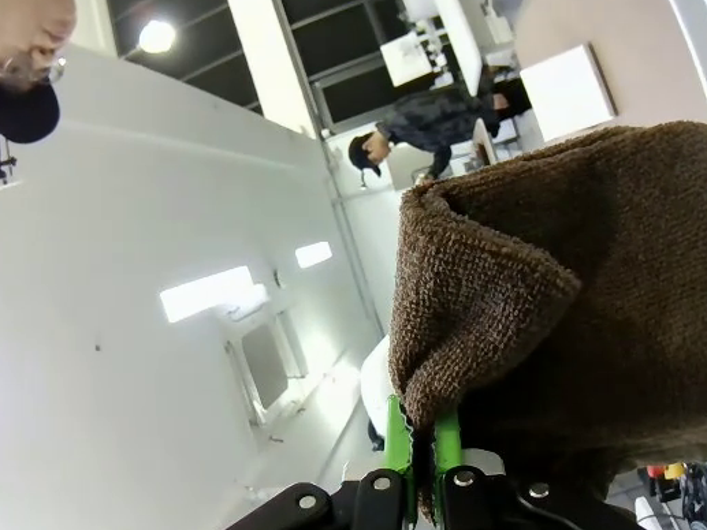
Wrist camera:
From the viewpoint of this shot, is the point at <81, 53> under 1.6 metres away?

no

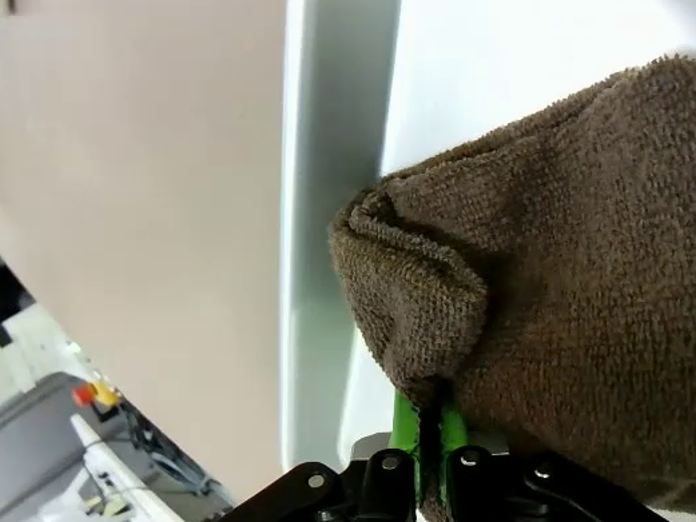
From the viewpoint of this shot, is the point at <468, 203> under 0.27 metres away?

yes

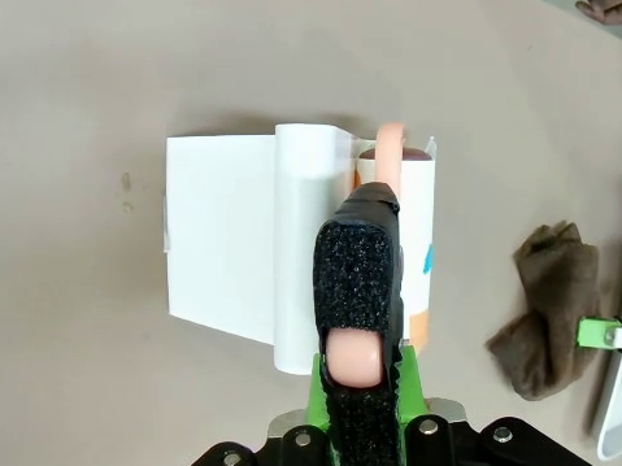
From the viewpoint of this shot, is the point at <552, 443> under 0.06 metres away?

no

